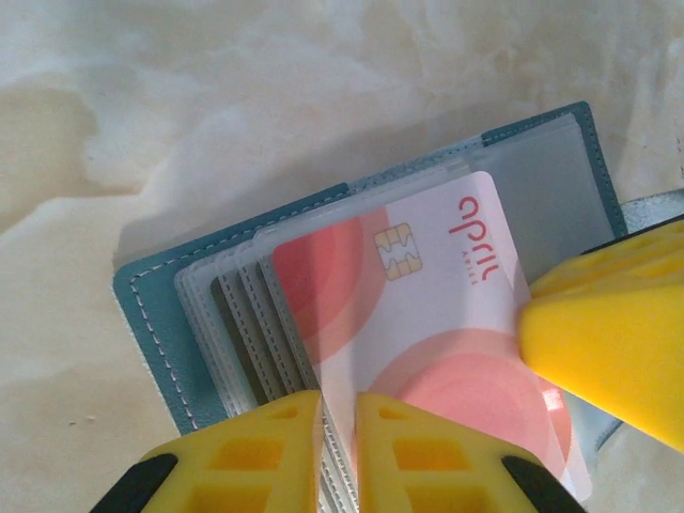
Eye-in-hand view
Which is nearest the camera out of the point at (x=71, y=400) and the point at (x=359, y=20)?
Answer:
point at (x=71, y=400)
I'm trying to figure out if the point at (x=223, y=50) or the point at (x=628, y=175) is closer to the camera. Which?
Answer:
point at (x=223, y=50)
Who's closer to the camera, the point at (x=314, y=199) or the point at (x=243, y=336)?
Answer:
point at (x=243, y=336)
